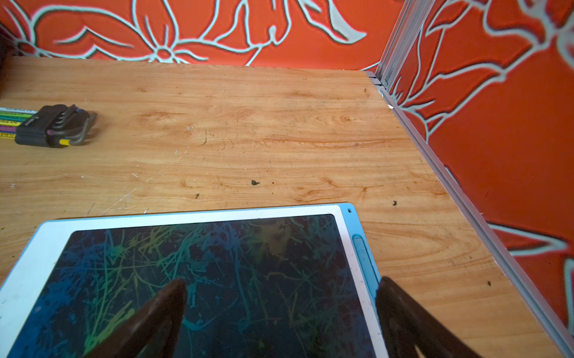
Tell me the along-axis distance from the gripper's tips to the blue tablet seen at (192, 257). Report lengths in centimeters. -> 5.7 centimeters.
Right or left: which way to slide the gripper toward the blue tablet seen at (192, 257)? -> Left.
